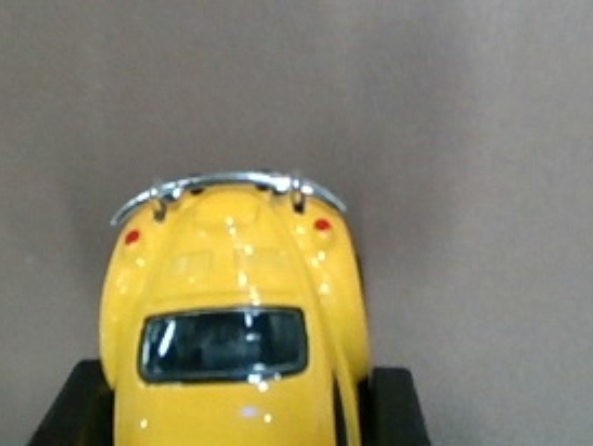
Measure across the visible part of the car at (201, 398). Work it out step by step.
Actual size ~ 4.1 cm
Edge pixels: (114, 401), (359, 395)
Size in the image = sqrt((359 - 114)**2 + (401 - 395)**2) = 245 px
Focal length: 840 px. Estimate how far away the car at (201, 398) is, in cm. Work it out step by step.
Depth = focal length * actual size / size in the image = 840 * 4.1 / 245 = 14.1 cm
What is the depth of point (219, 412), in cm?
13.4
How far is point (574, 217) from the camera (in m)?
0.17
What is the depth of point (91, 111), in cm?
17.9
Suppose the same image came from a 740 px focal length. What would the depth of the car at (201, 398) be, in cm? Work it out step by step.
Depth = focal length * actual size / size in the image = 740 * 4.1 / 245 = 12.4 cm
